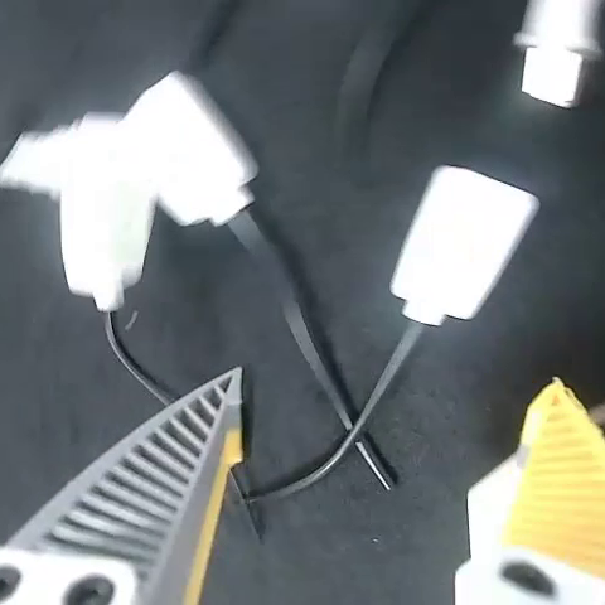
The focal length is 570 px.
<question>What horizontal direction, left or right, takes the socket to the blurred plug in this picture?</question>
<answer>left</answer>
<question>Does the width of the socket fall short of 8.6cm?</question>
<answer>yes</answer>
